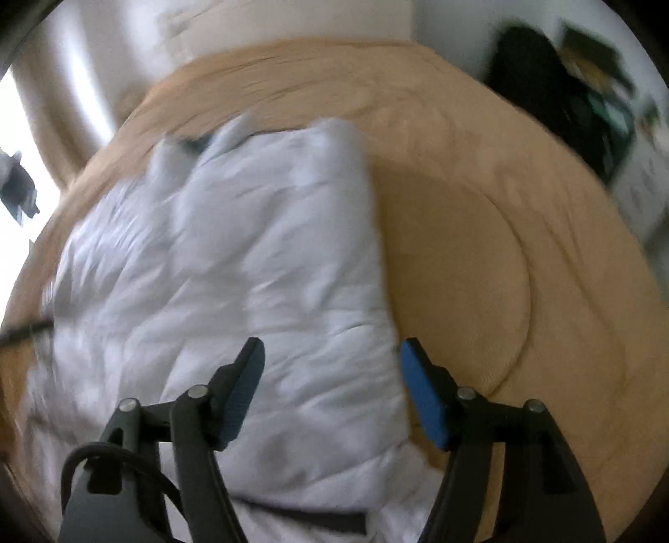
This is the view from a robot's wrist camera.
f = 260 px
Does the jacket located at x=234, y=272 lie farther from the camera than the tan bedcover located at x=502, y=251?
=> nope
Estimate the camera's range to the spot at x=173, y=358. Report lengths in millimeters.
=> approx. 154 millimeters
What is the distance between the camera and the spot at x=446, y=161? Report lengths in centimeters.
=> approx. 30.8 centimeters
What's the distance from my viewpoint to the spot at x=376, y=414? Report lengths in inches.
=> approx. 4.7 inches
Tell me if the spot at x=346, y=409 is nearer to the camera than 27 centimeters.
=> yep
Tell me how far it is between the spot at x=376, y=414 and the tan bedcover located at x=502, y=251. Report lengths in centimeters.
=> approx. 21.5 centimeters
